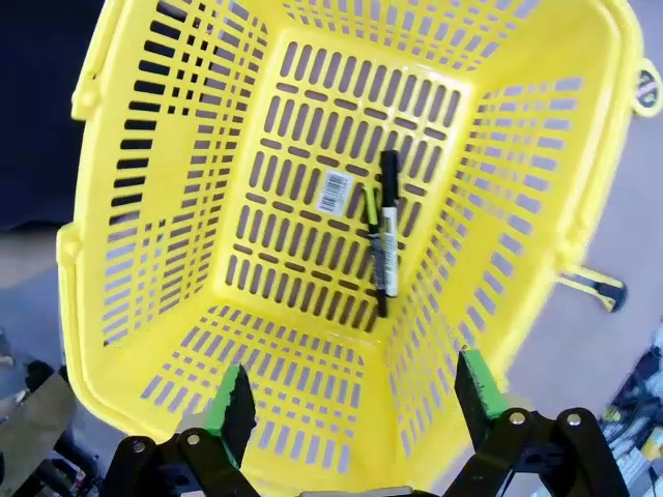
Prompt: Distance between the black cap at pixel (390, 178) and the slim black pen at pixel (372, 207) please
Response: about 0.031 metres

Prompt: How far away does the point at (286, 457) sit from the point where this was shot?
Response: about 0.239 metres

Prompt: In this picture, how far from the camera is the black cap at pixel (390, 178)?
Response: about 0.316 metres

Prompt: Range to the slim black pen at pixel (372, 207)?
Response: about 0.330 metres

